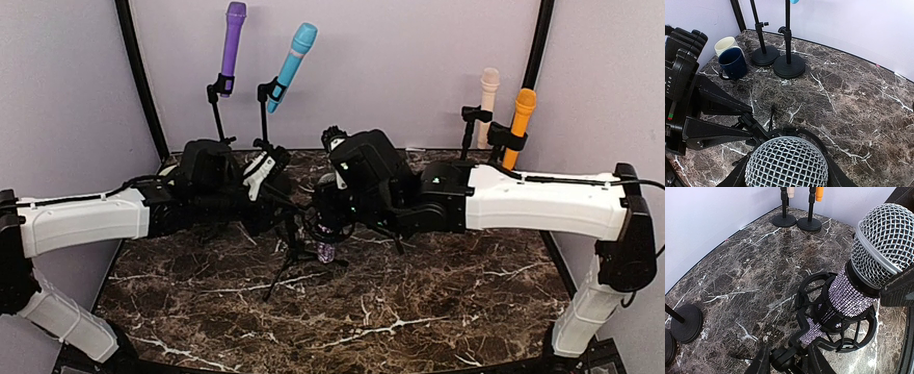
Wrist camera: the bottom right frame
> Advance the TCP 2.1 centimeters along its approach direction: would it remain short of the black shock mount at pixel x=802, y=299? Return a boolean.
true
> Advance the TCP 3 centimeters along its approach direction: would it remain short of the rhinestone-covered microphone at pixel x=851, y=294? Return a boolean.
false
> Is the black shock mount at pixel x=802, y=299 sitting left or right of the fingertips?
right
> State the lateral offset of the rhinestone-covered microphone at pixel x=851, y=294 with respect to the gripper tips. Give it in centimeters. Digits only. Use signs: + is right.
4.2
